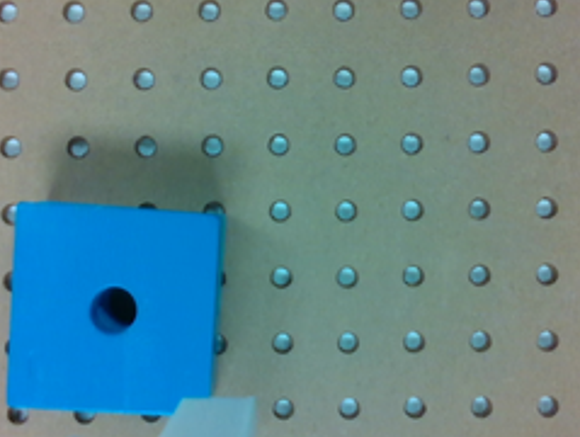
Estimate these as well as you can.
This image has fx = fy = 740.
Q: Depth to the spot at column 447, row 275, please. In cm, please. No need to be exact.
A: 29
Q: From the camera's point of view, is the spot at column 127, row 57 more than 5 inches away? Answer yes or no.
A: yes
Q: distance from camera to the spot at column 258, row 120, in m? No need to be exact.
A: 0.29
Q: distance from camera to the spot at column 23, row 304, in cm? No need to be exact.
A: 26
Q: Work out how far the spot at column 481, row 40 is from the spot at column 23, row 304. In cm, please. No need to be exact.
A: 19
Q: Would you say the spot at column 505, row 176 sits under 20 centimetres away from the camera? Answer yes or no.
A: no
